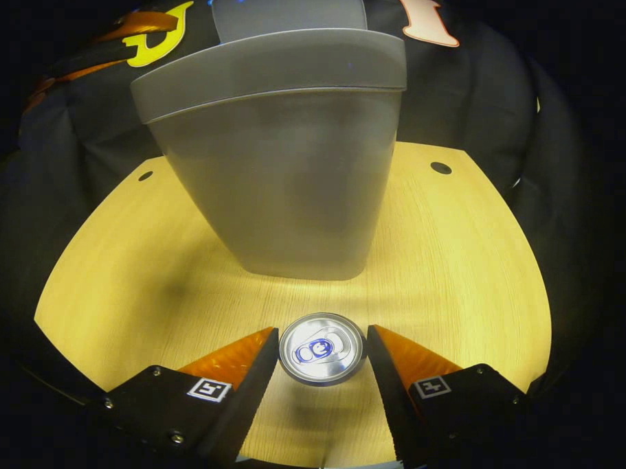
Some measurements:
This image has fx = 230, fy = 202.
pixel [312, 188] depth:
0.15 m
pixel [142, 233] distance to camera:
0.34 m
camera depth of pixel [244, 82]:
0.08 m
pixel [222, 321] ↔ pixel [154, 274] distance:
0.16 m
distance from camera to pixel [380, 121]:
0.11 m
camera range to pixel [363, 95]:
0.09 m
further back: pixel [222, 321] or pixel [154, 274]:
pixel [154, 274]
